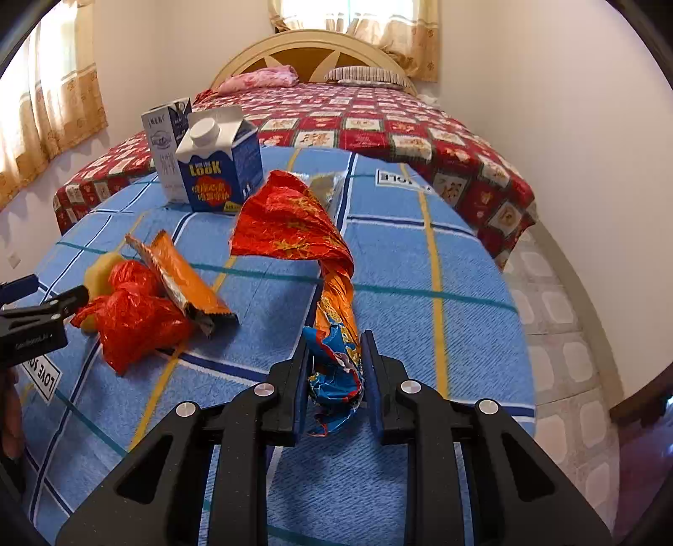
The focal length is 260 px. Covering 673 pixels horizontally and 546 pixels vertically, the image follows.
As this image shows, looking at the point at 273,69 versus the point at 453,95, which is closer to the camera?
the point at 273,69

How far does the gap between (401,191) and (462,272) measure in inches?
4.63

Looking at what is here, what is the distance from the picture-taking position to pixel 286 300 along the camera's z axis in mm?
170

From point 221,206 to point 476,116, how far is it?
2.62m

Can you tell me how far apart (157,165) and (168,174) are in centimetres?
2.1

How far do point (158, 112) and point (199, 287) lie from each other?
0.22 metres

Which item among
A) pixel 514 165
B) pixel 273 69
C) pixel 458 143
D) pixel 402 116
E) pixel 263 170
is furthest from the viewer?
pixel 273 69

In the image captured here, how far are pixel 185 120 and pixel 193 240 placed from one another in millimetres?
143

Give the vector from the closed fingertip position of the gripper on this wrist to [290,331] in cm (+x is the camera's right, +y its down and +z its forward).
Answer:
(-2.6, -0.3, 2.4)

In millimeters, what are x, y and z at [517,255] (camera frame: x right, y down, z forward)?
(985, -106, 1128)

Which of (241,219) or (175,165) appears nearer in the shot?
(241,219)

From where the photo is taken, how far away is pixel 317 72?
1763 millimetres

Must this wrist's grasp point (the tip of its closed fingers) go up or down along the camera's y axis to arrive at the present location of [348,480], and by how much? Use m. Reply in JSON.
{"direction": "down", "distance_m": 0.056}

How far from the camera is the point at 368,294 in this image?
16.9cm

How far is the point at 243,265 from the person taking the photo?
0.640 feet

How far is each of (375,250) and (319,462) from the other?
0.15 meters

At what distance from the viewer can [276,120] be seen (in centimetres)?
55.3

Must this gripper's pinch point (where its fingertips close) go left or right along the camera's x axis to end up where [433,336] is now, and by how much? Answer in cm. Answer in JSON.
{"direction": "right", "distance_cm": 5.8}

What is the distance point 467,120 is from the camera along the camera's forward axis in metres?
1.91

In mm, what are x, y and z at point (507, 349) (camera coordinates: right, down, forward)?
(110, 47, 132)

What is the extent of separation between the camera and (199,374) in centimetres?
13.1

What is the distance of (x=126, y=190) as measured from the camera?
12.33 inches

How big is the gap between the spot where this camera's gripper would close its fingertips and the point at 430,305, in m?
0.07

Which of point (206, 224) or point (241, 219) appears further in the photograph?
point (206, 224)

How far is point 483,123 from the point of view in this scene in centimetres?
172.7

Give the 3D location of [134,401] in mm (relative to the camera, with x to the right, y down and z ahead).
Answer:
(-123, 79, 112)

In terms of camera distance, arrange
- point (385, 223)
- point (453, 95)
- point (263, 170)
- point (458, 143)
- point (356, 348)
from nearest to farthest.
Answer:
point (356, 348) → point (385, 223) → point (263, 170) → point (458, 143) → point (453, 95)
